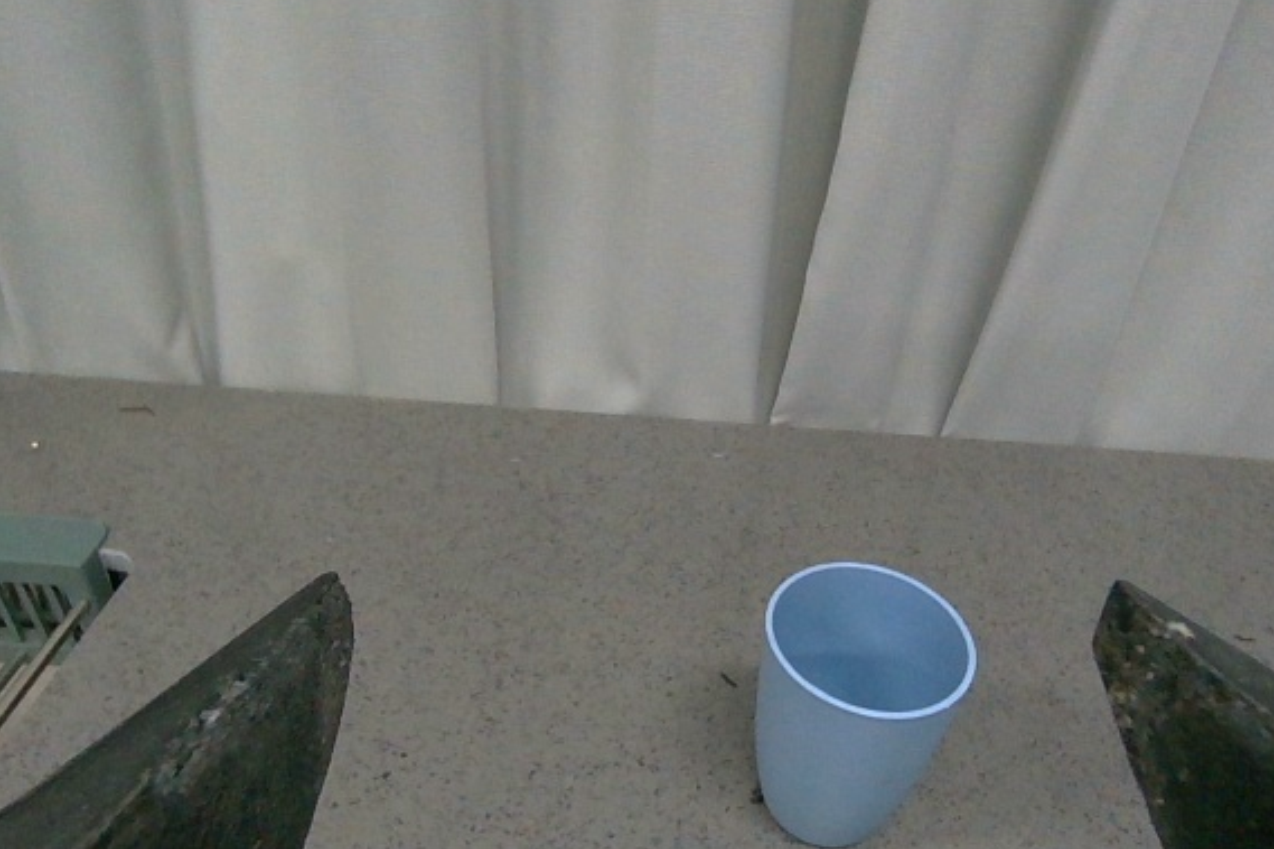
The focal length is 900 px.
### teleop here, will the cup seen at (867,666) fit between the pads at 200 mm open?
yes

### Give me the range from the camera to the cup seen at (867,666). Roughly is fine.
39 cm

